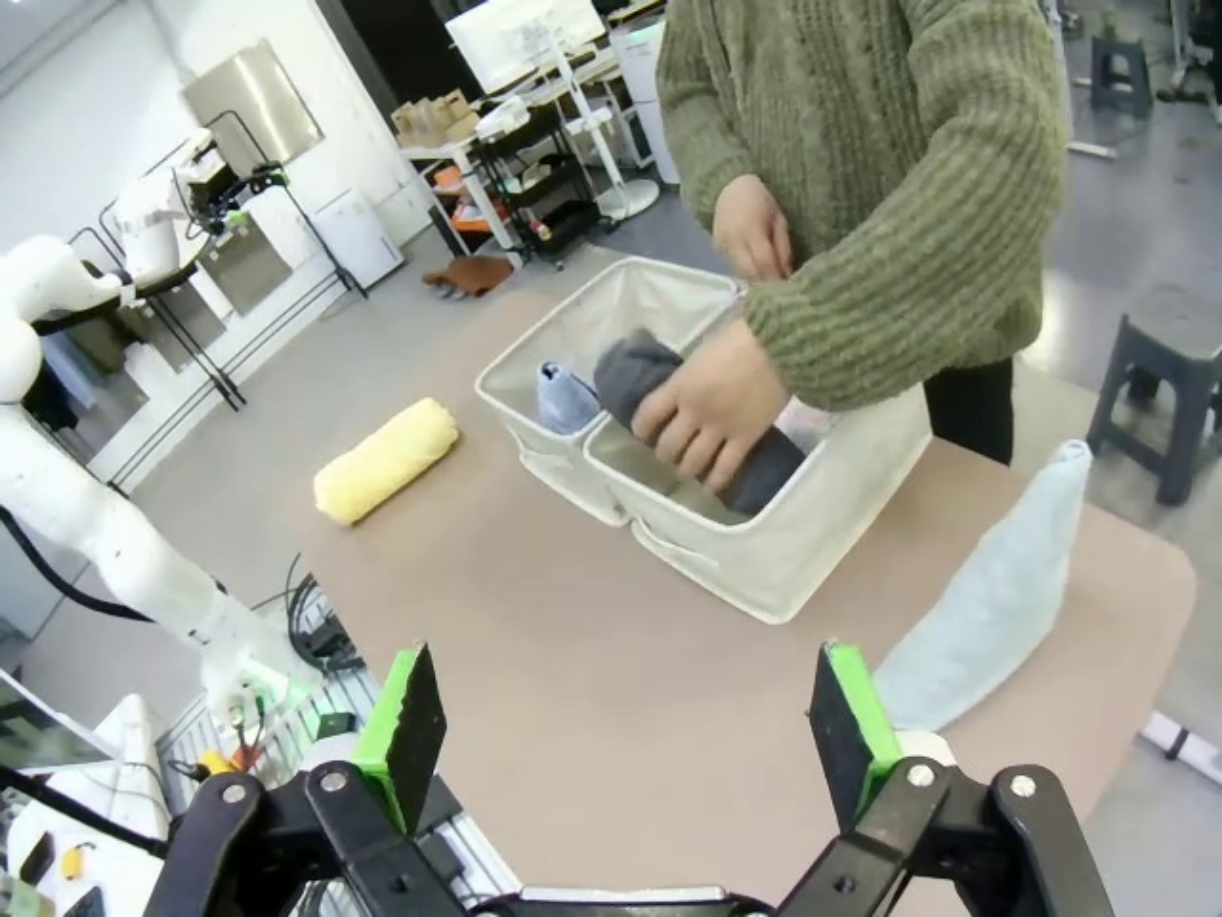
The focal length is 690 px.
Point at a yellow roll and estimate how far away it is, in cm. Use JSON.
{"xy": [384, 463], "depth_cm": 94.2}
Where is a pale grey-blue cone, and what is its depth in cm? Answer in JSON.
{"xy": [991, 597], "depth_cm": 42.7}
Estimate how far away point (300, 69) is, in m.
3.589
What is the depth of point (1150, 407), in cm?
151.0
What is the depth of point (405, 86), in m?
3.842
